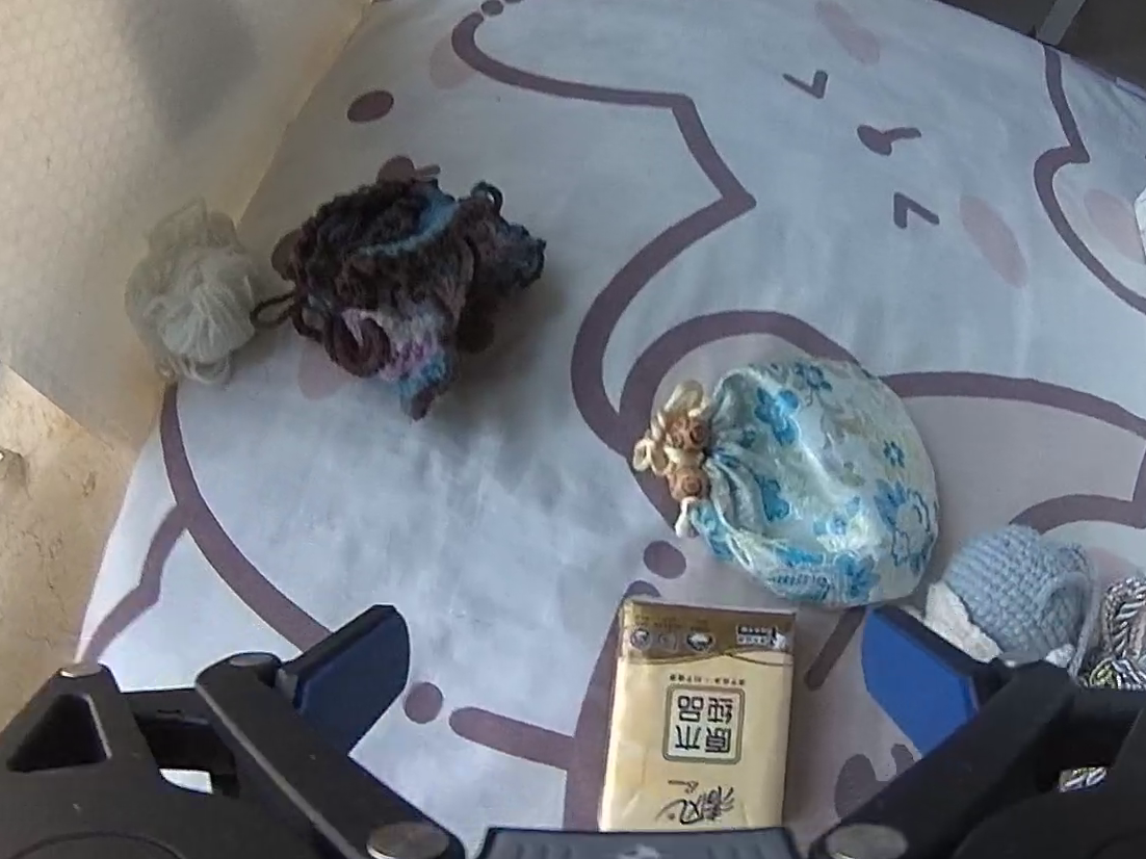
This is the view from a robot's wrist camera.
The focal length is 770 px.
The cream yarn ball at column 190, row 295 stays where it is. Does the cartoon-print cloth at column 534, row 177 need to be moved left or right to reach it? left
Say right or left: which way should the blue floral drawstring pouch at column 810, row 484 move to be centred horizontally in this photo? left
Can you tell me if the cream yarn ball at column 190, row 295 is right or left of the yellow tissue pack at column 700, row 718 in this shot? left
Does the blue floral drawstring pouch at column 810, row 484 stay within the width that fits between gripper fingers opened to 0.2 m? yes
